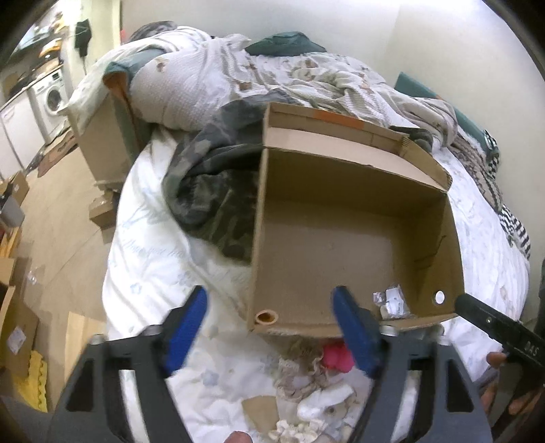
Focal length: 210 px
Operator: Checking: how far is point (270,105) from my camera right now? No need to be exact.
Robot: About 33 cm.
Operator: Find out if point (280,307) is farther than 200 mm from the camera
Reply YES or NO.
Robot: YES.
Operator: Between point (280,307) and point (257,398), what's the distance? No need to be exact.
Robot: About 12 cm.
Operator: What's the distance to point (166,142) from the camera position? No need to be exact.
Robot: About 41 cm.
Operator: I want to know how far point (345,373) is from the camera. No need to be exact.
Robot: About 21 cm.
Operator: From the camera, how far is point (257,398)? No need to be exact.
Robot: About 18 cm.
